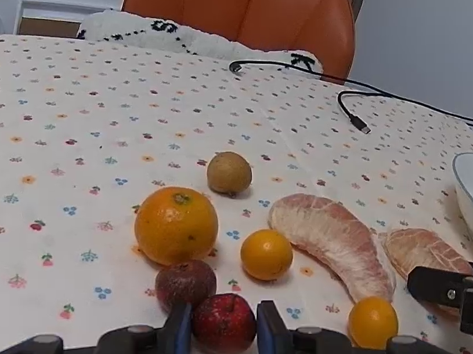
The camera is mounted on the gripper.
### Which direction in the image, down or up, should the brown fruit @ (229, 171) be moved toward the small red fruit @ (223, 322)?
Down

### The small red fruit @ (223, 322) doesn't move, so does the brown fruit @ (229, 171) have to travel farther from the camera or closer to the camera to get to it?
Closer

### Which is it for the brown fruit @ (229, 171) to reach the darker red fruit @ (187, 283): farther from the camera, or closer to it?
Closer

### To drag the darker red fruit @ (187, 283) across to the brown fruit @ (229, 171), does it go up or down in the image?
Up

